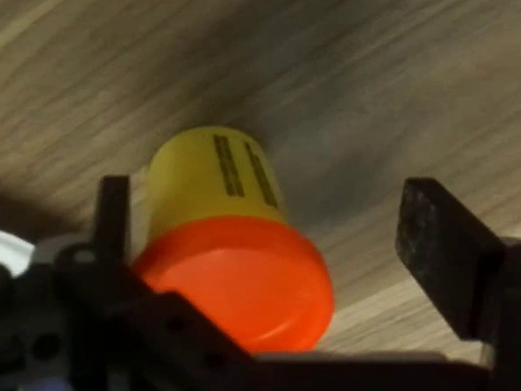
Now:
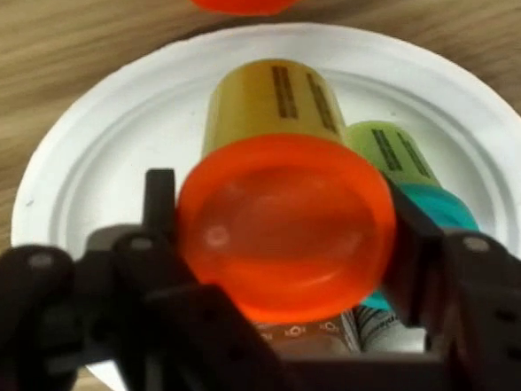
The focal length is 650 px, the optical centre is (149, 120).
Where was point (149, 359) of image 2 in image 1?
on the gripper
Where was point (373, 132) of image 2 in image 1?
out of view
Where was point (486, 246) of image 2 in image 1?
on the gripper
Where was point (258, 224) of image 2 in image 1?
out of view
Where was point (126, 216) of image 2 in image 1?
out of view
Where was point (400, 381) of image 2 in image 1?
on the gripper
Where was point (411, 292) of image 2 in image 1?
on the gripper
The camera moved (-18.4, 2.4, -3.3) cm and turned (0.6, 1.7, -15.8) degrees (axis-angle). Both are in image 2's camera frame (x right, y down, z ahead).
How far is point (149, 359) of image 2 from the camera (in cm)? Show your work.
In image 1: it moves with the camera, so can't triangulate
Depth: about 10.5 cm
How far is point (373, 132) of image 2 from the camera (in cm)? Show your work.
In image 1: out of view, so can't triangulate
Depth: about 24.2 cm
